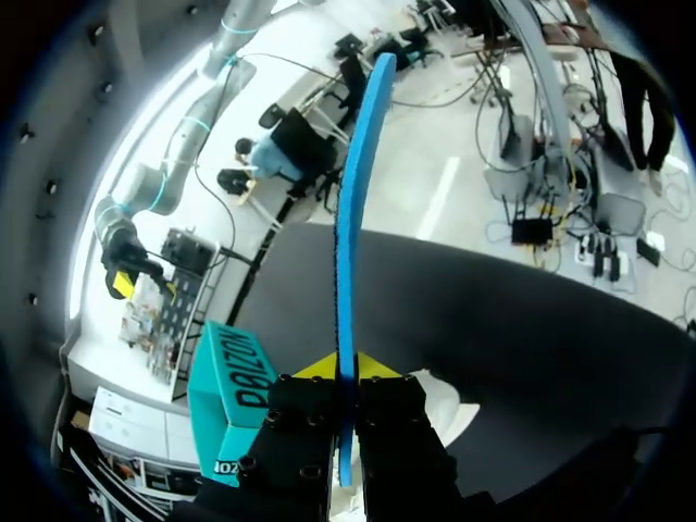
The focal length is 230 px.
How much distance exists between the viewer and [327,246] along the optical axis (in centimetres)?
55.1

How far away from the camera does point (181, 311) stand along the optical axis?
6.981 ft

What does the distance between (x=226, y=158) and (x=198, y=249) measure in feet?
4.073

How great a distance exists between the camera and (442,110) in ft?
5.624

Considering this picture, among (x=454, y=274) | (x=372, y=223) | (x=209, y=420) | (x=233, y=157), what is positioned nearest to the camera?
(x=454, y=274)

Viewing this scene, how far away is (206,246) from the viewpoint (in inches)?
86.39

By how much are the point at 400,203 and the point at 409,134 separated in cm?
91.6

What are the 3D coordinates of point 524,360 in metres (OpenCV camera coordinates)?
(0.191, 0.102, 0.182)

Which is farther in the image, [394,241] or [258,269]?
[258,269]

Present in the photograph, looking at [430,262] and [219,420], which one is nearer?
[430,262]

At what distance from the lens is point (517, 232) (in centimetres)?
79.7

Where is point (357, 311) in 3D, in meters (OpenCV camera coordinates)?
(0.013, 0.077, 0.395)

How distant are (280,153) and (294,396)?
2.096 meters

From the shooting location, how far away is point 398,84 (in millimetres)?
2725

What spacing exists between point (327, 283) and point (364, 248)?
11.1 centimetres

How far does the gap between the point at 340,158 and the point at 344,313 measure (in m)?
2.849

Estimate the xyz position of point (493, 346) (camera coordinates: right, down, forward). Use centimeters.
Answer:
(16.5, 9.1, 21.7)

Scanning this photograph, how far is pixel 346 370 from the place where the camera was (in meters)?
0.098

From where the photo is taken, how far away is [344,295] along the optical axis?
0.095 metres

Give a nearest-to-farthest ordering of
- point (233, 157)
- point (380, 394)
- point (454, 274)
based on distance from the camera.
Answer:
point (380, 394), point (454, 274), point (233, 157)

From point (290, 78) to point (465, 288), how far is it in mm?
3742

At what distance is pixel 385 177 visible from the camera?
6.102 ft

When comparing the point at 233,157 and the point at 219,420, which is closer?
the point at 219,420
